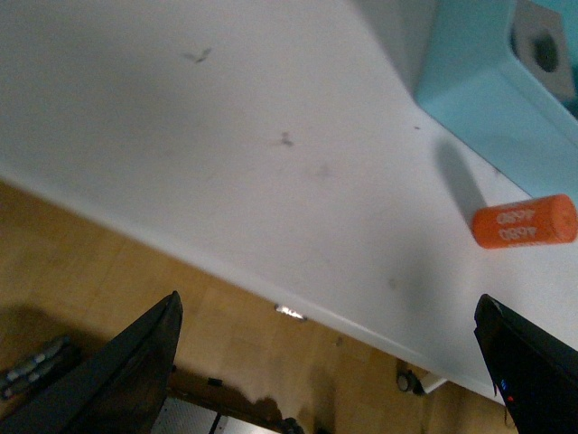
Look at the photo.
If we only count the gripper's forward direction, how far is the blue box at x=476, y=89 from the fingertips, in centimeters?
25.9 cm
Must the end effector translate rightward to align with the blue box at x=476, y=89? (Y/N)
Y
